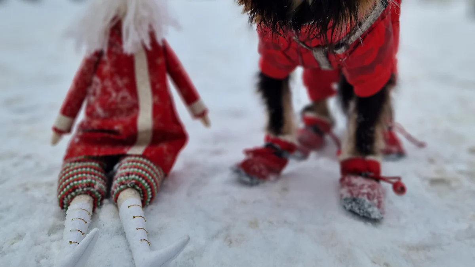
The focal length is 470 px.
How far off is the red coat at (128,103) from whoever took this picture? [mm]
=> 512 mm.
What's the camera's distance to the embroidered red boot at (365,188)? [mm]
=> Looks like 491 mm.
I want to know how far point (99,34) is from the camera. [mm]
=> It's 504 mm away.
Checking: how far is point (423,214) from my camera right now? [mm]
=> It's 478 mm away.
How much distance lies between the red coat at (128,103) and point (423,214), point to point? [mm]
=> That's roughly 334 mm.
